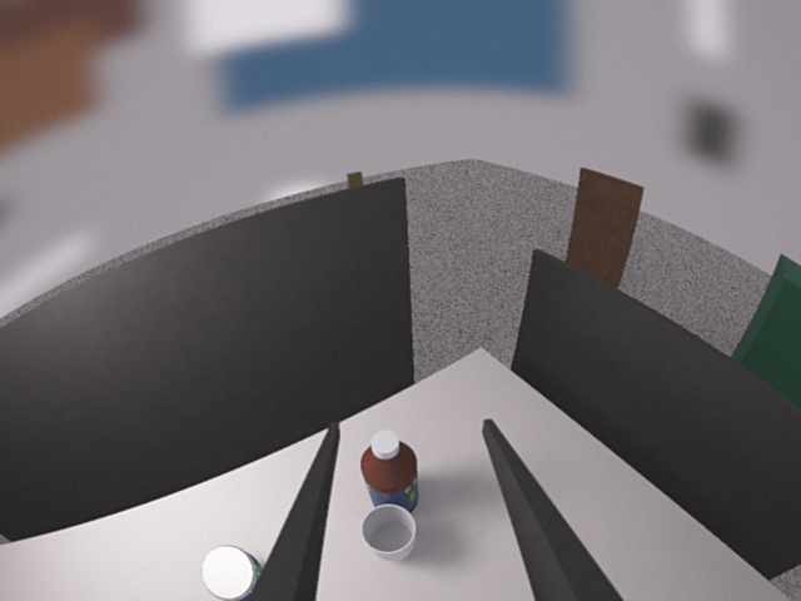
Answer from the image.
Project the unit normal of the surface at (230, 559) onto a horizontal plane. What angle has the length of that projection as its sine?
around 0 deg

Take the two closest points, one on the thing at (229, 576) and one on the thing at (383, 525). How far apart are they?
around 15.6 centimeters

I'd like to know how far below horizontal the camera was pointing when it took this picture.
around 35 deg

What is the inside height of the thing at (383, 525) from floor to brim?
around 6.3 centimeters

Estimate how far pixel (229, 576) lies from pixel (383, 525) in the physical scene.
around 22.8 centimeters

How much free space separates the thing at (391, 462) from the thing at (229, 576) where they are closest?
around 19.0 centimeters

